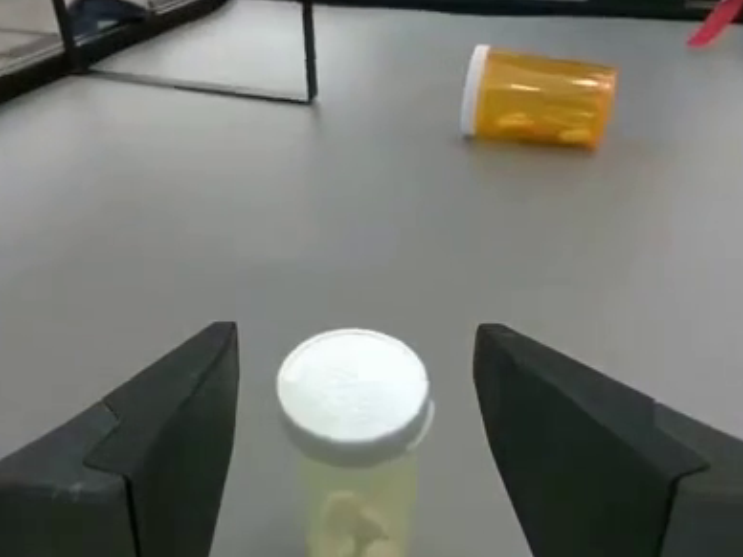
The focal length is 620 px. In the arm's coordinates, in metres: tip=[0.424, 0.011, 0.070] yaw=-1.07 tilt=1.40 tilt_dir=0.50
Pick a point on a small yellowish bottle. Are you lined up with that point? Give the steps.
Small yellowish bottle: pixel (349, 448)
Going straight down, the gripper lands at: (359, 358)
Gap right in the image ~ -0.003 m
Gap up in the image ~ -0.018 m
Image right, in the arm's axes = (cos(yaw), sin(yaw)) = (cos(-1.07), sin(-1.07)) = (0.480, -0.877)
Image up, in the arm's axes = (-sin(yaw), cos(yaw)) = (0.877, 0.480)
Move = gap right * image right + gap up * image up = -0.003 * (0.480, -0.877) + (-0.018) * (0.877, 0.480) = (-0.017, -0.006) m
Target = tip + move = (0.424, 0.011) + (-0.017, -0.006) = (0.407, 0.005) m
Distance to move = sqrt((-0.017)**2 + (-0.006)**2) = 0.018 m
Lined up (within 0.02 m)? 0.018 < 0.02, so yes
